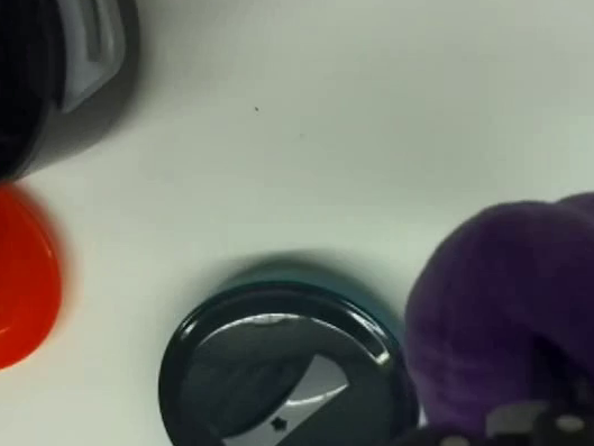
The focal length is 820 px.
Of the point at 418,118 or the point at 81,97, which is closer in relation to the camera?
the point at 81,97

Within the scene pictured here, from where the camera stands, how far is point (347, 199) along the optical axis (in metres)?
0.353

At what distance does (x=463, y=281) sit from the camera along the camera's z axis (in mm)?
156

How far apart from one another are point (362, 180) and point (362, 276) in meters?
0.043

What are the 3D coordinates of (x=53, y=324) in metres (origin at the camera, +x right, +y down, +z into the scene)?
(-0.106, 0.046, 0.385)

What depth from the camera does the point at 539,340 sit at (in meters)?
0.147

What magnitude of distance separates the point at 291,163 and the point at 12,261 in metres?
0.126

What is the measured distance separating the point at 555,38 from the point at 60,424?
0.934 ft

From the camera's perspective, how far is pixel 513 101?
330 millimetres

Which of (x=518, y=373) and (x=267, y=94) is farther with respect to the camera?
(x=267, y=94)

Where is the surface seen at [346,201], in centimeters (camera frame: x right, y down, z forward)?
(2.1, -0.9, 35.3)

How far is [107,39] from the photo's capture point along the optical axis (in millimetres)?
272

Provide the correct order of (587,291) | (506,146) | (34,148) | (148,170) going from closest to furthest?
1. (587,291)
2. (34,148)
3. (506,146)
4. (148,170)

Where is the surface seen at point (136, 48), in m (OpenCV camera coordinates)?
(-0.061, -0.068, 0.346)

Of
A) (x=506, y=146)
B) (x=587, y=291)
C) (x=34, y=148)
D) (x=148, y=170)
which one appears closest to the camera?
(x=587, y=291)

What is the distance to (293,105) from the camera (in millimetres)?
347

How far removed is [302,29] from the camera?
338 millimetres

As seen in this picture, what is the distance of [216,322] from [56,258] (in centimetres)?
8.1

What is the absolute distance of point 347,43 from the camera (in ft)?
1.103

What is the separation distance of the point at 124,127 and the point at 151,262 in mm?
59

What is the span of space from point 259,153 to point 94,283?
0.318 ft

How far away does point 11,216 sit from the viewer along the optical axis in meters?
0.369
